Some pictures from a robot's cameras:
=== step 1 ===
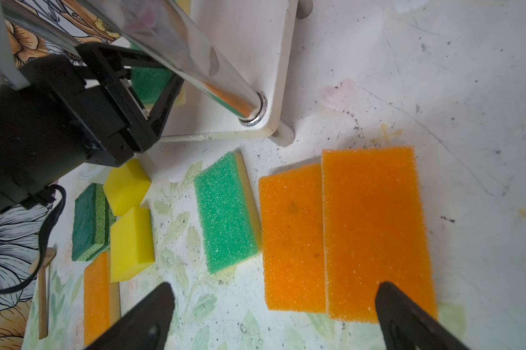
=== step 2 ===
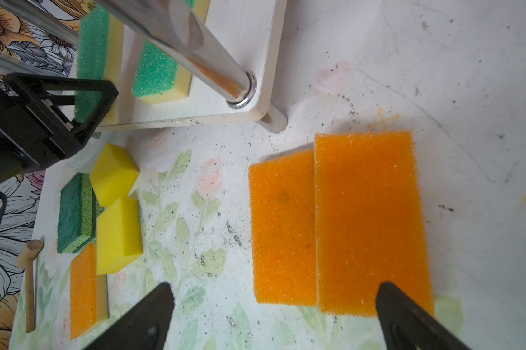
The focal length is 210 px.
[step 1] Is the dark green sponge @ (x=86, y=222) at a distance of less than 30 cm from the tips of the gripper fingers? no
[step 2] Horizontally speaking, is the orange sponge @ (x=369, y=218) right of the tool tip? yes
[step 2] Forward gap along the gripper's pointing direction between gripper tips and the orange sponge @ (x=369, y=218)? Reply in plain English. That'd be 5.0 cm.
